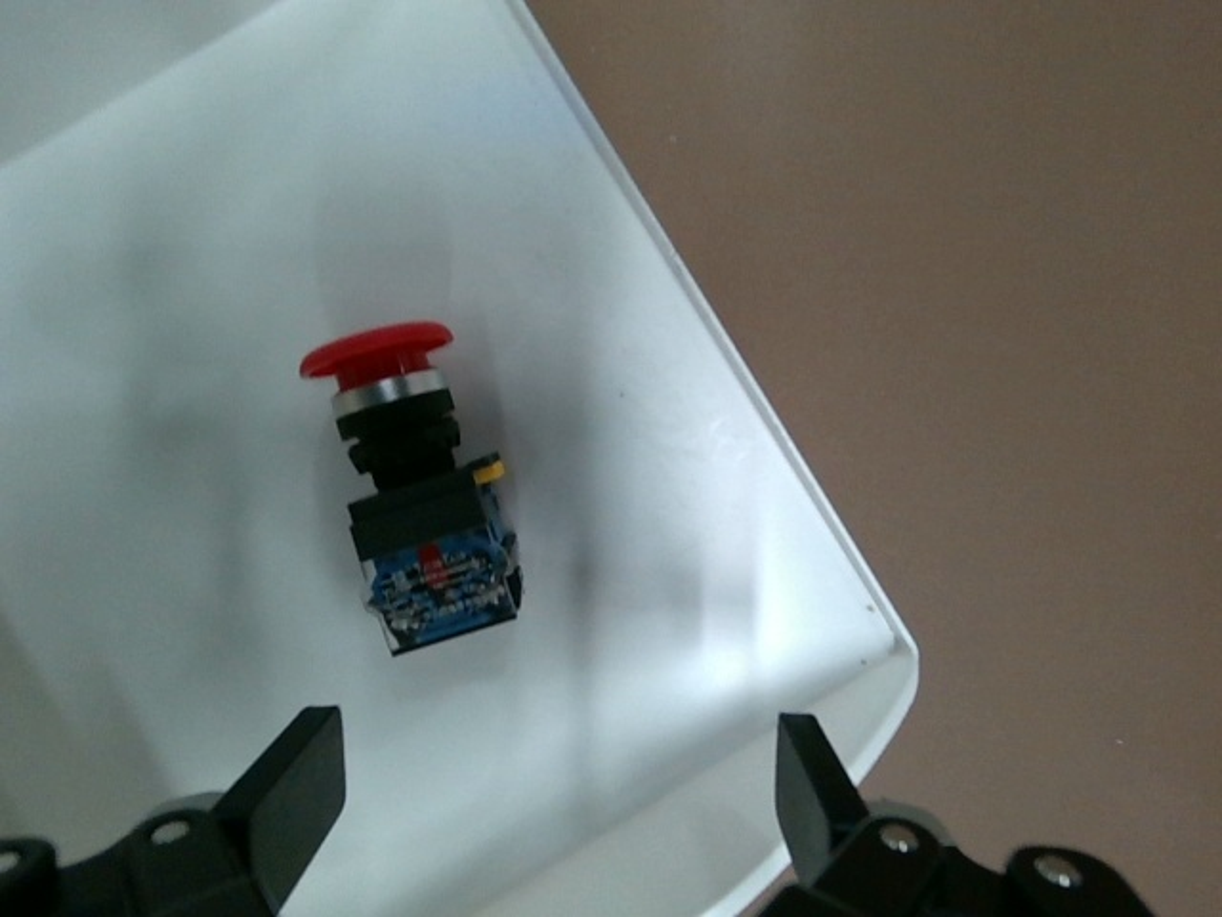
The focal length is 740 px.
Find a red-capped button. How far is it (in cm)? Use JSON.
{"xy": [375, 354], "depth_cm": 18.5}
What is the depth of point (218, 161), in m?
0.211
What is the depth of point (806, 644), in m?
0.214
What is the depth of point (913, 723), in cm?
35.4
